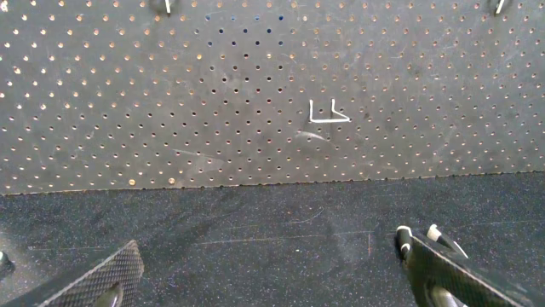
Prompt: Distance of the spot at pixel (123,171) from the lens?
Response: About 35.7 centimeters.

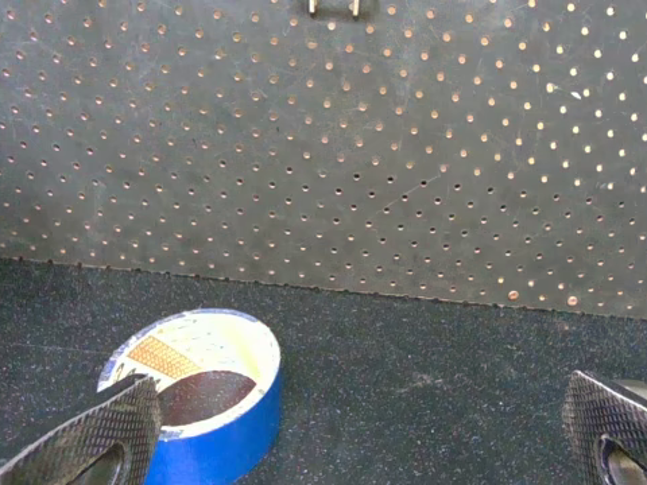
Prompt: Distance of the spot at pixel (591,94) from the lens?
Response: About 29.3 centimeters.

